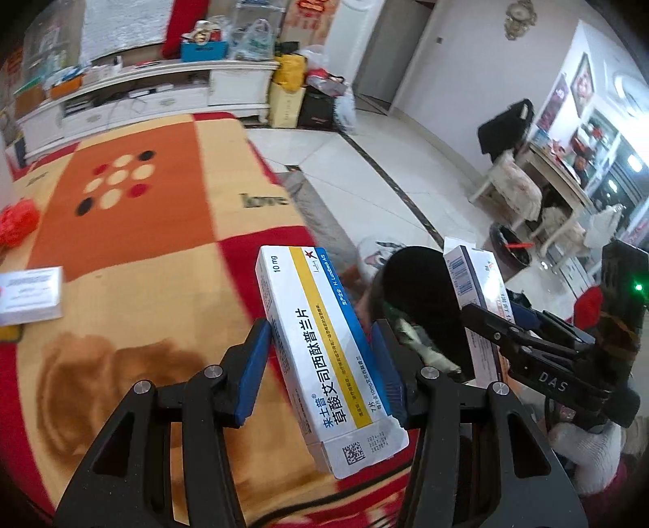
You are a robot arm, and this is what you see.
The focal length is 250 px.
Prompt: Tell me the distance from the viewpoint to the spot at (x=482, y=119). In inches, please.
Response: 71.4 inches

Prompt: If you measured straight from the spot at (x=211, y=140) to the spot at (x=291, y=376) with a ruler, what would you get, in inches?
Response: 15.4 inches

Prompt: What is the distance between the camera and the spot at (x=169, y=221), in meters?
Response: 0.226 meters

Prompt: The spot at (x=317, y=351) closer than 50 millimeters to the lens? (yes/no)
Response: no

